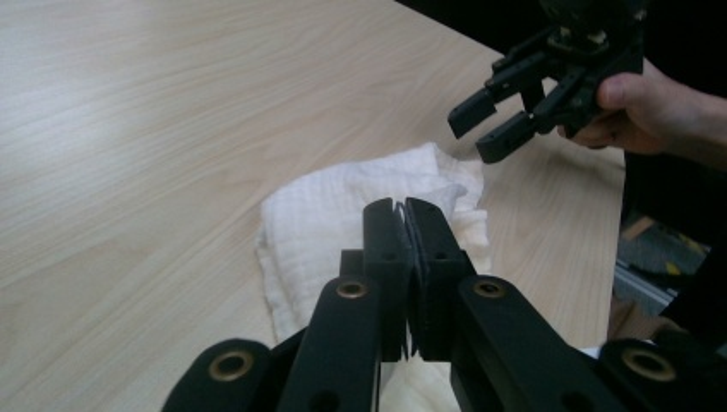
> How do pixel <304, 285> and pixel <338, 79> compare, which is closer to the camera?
Pixel <304, 285>.
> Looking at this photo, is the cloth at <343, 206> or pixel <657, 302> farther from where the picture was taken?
Pixel <657, 302>.
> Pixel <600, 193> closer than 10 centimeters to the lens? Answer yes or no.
No.
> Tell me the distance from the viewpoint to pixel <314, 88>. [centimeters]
34.1 centimeters.
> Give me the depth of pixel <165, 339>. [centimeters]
16.8 centimeters.
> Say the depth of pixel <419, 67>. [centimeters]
42.7 centimeters.
